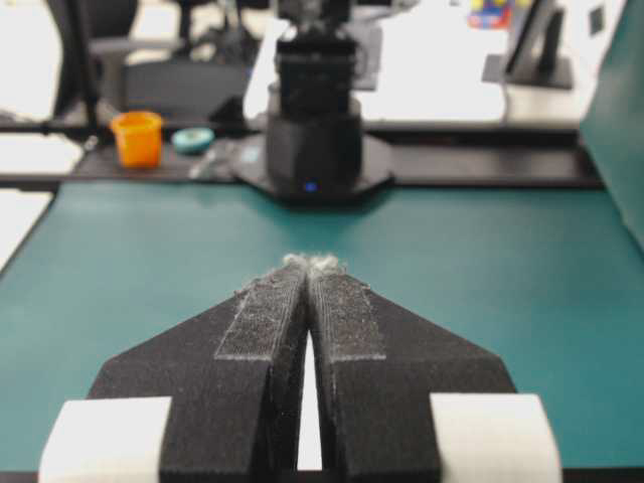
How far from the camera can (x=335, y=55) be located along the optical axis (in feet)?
2.476

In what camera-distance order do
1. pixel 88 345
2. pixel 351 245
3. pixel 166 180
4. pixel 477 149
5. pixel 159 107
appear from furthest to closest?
pixel 159 107 > pixel 477 149 > pixel 166 180 > pixel 351 245 > pixel 88 345

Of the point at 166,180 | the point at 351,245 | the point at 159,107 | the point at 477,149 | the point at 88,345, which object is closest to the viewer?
the point at 88,345

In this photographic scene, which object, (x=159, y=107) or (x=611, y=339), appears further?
(x=159, y=107)

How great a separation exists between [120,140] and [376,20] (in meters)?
0.963

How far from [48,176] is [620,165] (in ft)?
2.294

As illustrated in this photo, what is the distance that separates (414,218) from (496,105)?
0.451 meters

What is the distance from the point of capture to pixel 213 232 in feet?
2.417

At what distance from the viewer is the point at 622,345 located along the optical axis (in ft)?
1.916

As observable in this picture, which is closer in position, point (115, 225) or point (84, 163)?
point (115, 225)

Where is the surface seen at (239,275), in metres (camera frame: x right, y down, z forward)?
(-0.079, 0.025, 0.666)

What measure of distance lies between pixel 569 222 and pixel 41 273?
0.593 m

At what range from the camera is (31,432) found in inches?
18.97

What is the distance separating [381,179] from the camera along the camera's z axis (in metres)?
0.817

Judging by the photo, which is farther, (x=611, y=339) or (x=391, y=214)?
(x=391, y=214)

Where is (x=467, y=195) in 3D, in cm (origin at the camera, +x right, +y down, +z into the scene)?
(19.1, -7.0, 83.5)

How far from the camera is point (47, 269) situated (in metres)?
0.666

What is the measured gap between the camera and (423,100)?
1138 millimetres

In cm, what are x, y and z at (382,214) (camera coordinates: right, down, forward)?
(7.8, -4.3, 78.3)

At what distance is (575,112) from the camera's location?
1.067 metres

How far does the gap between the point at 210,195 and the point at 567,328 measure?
443 mm

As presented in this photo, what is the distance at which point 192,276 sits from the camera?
2.172 feet

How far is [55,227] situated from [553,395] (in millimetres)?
547
